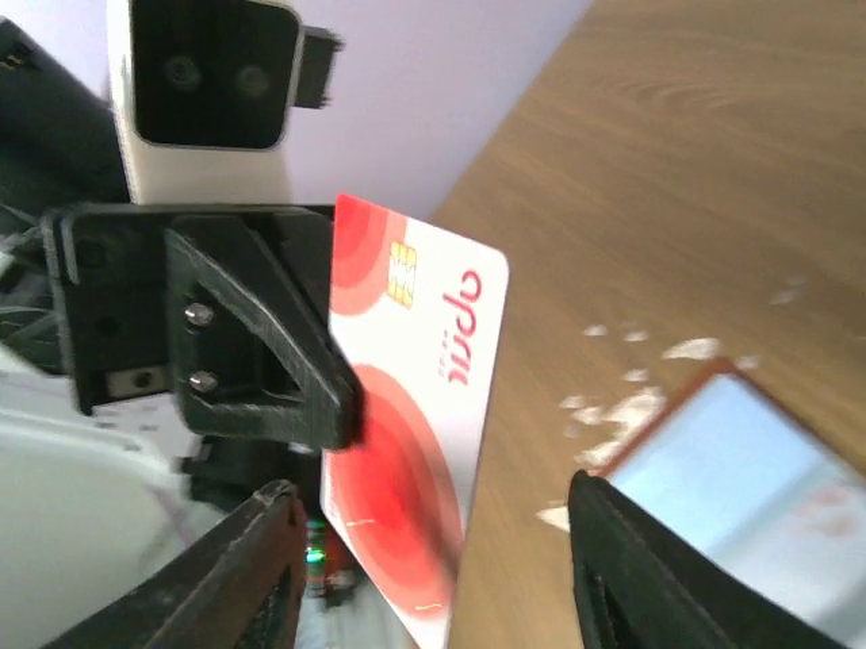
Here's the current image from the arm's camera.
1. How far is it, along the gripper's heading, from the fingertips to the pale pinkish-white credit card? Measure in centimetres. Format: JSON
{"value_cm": 1.8}
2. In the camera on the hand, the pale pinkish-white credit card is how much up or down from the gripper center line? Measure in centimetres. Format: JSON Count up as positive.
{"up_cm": 3.5}
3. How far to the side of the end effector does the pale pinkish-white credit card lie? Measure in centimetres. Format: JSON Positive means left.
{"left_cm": 0.4}
